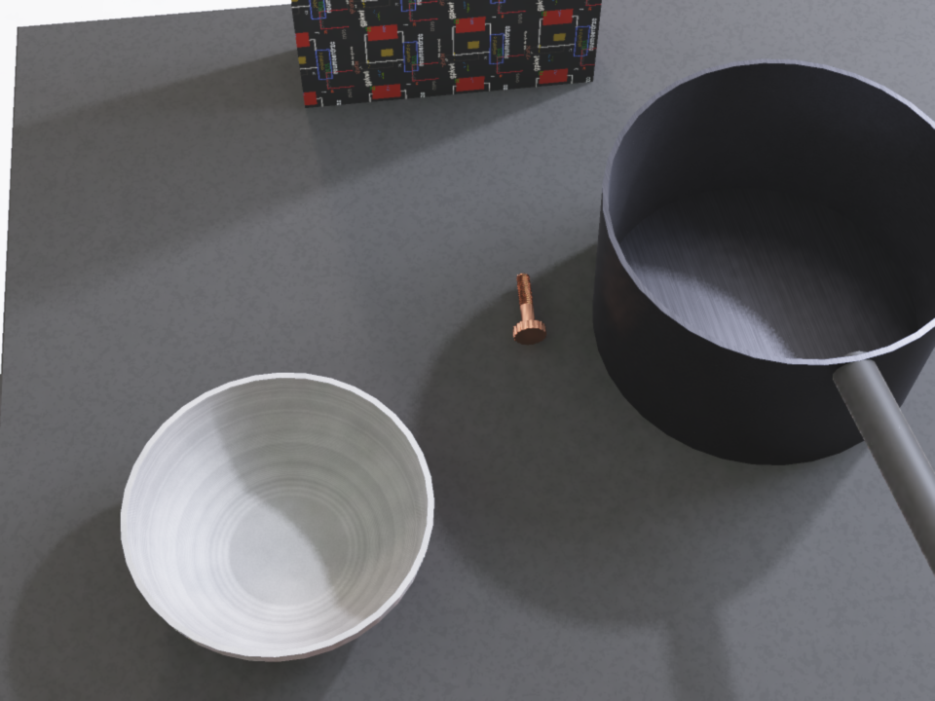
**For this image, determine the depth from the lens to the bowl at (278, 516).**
About 835 mm from the camera.

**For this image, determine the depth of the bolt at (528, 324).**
About 882 mm from the camera.

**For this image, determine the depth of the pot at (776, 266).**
About 921 mm from the camera.

